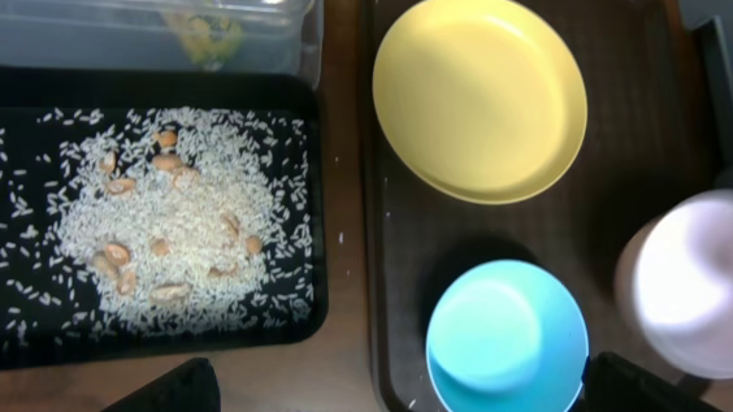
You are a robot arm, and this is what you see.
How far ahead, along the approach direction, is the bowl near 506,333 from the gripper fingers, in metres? 0.188 metres
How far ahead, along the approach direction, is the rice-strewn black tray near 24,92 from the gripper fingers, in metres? 0.221 metres
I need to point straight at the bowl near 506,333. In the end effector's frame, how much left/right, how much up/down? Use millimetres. 84 millimetres to the right, 145 millimetres down
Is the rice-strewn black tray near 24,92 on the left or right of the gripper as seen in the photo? left
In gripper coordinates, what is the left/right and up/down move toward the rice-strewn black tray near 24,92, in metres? 0.252 metres to the left, 0.030 metres up
